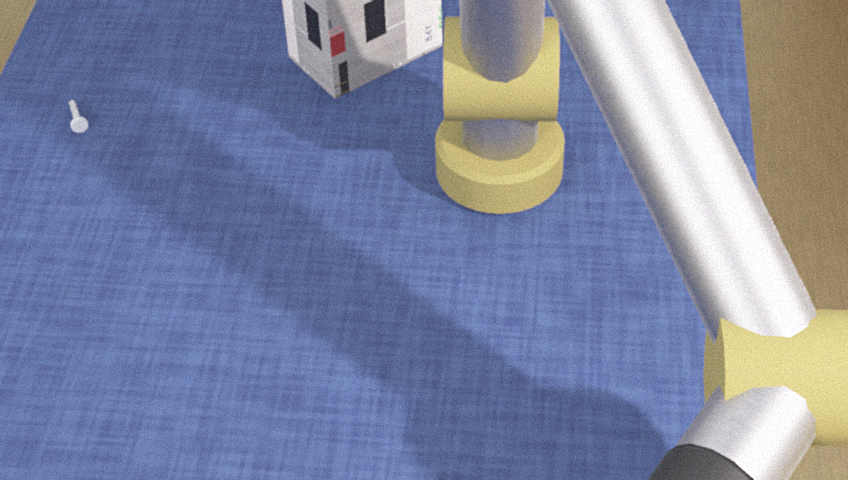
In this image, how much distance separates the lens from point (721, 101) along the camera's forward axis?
1012 millimetres

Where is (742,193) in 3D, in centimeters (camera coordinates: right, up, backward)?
(15.1, 2.2, -65.9)

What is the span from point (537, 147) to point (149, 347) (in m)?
0.287

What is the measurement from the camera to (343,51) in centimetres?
100.1

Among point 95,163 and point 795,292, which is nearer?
point 795,292

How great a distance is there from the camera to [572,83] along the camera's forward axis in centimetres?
103.1

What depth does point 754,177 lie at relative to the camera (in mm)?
956

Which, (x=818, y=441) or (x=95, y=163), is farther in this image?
(x=95, y=163)

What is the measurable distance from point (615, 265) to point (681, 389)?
0.106m

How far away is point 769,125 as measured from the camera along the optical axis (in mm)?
1996

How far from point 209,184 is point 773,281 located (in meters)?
0.446

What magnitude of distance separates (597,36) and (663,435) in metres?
0.262

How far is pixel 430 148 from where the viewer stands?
985mm

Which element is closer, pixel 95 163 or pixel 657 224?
pixel 657 224

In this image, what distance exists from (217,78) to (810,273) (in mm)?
1010

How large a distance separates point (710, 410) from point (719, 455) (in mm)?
28

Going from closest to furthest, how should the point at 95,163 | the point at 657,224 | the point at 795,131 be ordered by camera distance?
the point at 657,224, the point at 95,163, the point at 795,131

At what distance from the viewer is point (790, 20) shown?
216.3 centimetres

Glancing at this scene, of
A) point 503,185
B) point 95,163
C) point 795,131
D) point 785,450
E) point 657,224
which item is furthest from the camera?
point 795,131

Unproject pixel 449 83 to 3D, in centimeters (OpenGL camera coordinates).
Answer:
(1.6, 9.8, -87.0)

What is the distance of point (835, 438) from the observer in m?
0.657

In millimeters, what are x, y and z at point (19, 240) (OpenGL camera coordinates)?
(-272, 0, -933)

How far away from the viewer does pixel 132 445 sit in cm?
81.4
